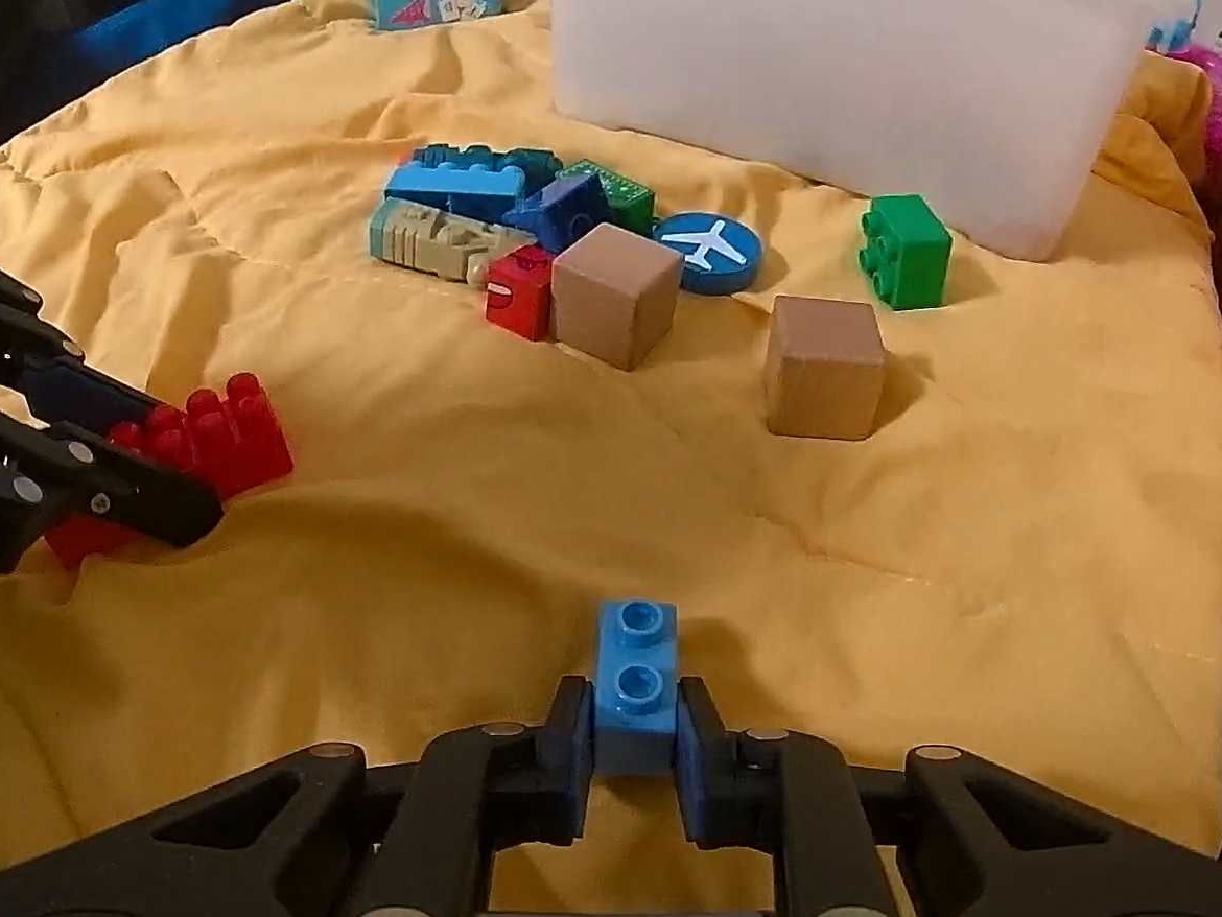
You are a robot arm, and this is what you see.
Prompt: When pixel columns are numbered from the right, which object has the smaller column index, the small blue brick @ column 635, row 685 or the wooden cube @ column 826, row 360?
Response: the wooden cube

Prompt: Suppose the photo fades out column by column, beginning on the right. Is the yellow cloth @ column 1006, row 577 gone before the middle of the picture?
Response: yes

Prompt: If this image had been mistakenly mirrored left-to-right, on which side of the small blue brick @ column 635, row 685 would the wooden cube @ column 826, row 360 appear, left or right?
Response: left

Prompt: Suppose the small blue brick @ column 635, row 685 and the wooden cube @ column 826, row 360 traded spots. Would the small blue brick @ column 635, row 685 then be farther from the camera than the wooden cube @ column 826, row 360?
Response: yes

